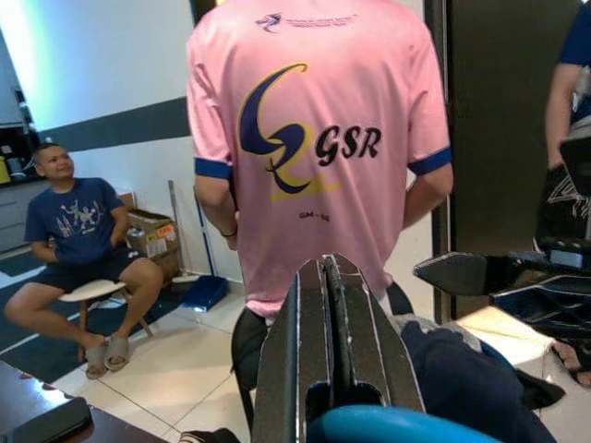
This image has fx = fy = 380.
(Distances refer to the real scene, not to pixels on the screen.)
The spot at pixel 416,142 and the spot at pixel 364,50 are 187 mm apart.
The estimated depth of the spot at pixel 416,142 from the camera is 680 mm.
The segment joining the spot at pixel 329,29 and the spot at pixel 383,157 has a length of 230 mm.
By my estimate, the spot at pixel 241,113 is 623 mm from the camera.
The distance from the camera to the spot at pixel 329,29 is 603 mm.
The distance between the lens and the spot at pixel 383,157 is 668 mm.
